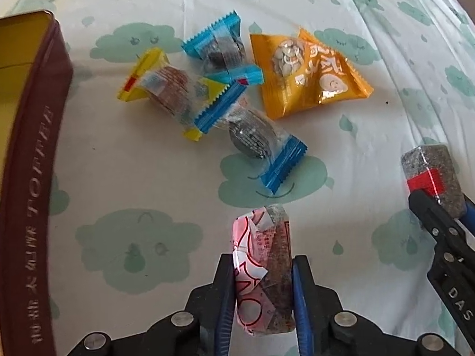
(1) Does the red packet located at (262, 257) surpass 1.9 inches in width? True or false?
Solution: false
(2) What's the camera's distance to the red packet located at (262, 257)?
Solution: 4.1 inches
